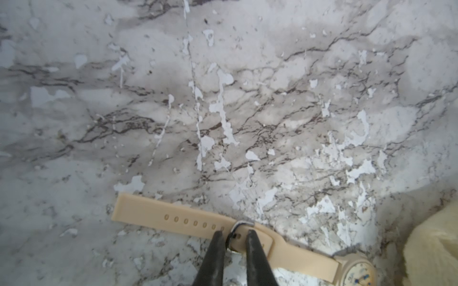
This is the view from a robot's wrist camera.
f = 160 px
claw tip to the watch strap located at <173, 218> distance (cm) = 3.5
